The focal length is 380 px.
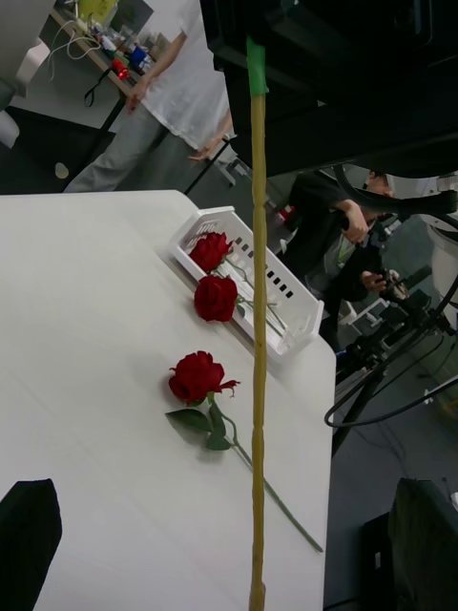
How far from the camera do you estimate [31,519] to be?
0.09 meters

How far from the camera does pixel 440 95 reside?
0.11m

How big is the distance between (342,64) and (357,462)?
280.8cm

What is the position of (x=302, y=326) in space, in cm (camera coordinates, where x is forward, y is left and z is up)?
(90.3, -18.3, -4.9)

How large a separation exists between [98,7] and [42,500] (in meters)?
2.54

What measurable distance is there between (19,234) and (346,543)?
6.762 feet

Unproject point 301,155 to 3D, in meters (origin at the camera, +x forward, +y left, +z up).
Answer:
(0.142, -0.028, 0.058)

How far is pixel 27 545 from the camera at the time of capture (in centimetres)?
8.9

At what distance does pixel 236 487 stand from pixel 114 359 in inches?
9.53

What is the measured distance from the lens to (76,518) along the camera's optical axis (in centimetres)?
34.3

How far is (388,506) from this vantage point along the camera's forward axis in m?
2.44

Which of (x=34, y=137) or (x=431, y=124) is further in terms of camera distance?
(x=34, y=137)

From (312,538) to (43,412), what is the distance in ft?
1.39

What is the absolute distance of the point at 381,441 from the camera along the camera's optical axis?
305.9 cm

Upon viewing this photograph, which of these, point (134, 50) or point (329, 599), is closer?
point (329, 599)

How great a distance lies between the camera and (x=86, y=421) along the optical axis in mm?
418

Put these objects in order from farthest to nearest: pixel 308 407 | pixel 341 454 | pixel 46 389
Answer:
pixel 341 454 > pixel 308 407 > pixel 46 389

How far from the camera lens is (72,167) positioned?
2406 millimetres

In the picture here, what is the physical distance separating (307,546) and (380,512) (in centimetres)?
217.7

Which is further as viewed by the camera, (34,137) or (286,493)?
(34,137)

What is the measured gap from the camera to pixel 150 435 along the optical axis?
46.7 cm

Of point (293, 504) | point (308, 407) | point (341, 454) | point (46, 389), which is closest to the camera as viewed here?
point (46, 389)

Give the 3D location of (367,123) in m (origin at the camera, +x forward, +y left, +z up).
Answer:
(0.126, -0.048, 0.062)
